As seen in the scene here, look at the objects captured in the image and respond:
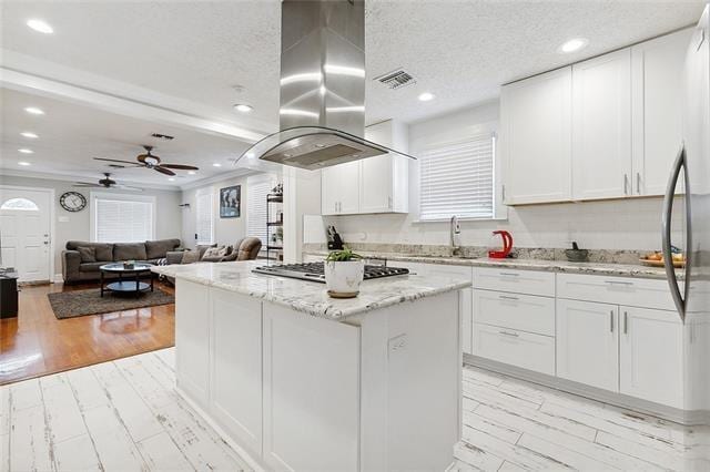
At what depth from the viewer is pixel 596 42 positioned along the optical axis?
2.37 metres

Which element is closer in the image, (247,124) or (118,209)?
(247,124)

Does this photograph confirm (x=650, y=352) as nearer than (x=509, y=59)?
Yes

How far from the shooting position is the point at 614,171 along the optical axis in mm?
2486

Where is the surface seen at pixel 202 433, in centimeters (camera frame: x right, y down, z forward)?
(-90, 117, 196)

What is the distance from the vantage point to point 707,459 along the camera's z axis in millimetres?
778

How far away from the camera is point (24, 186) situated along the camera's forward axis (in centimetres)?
725

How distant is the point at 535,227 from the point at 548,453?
6.44 feet

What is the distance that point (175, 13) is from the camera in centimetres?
211

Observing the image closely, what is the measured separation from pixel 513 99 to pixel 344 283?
268 centimetres

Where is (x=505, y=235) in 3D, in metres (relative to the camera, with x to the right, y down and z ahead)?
(1.44, -0.01, 3.18)

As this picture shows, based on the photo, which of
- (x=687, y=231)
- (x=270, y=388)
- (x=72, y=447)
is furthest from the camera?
(x=72, y=447)

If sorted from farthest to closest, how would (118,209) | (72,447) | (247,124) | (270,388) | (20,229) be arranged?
(118,209)
(20,229)
(247,124)
(72,447)
(270,388)

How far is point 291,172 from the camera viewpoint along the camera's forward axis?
281cm

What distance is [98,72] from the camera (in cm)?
286

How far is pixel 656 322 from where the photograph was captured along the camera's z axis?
6.80ft

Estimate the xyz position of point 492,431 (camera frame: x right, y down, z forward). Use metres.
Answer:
(0.82, 1.18, 1.99)

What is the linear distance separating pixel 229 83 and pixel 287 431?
292 cm

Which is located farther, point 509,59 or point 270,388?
point 509,59

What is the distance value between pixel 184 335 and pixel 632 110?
3591mm

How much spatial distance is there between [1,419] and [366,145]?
2.85 meters

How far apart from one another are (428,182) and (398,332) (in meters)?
2.87

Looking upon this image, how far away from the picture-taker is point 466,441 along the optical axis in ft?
6.24
